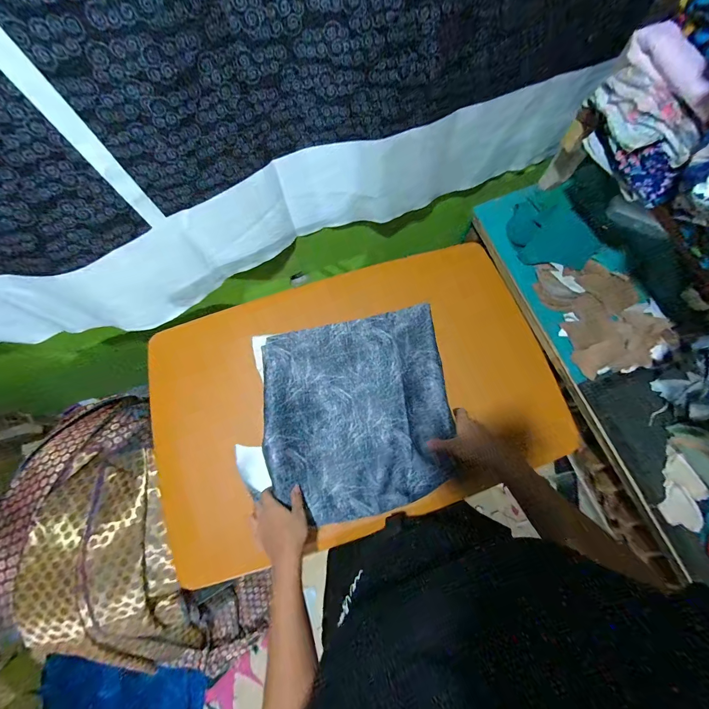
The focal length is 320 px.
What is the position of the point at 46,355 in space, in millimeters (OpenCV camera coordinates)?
(-1093, 4, 1131)

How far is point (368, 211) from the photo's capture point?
80.9 cm

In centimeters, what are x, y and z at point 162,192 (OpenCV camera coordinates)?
(-31.5, -26.5, 52.4)

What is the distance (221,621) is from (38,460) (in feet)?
2.49

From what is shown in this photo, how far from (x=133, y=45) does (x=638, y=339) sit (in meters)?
1.00

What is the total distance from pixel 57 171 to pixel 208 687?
1.51 m

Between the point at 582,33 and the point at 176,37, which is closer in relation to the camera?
the point at 176,37

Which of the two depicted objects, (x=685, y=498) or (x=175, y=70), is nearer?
(x=175, y=70)

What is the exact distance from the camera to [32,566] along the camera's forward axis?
644 mm

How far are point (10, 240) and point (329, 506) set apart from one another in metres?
0.63

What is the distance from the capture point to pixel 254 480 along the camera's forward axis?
0.55 meters

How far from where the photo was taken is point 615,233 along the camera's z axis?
861 mm

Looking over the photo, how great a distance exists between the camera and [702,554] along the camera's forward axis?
0.61 meters

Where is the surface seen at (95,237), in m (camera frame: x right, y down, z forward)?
(-0.416, -0.188, 0.512)

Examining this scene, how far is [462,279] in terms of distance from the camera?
27.89 inches

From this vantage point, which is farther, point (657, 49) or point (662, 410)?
point (662, 410)

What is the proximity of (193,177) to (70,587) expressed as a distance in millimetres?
830

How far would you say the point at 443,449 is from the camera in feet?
1.65

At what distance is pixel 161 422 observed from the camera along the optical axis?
1.999 feet

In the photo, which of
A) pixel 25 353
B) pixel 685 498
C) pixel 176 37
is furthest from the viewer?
pixel 25 353

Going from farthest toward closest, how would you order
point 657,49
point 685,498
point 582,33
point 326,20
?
point 685,498
point 582,33
point 657,49
point 326,20

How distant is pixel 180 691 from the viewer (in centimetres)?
107.5

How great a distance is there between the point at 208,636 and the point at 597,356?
1.41 metres
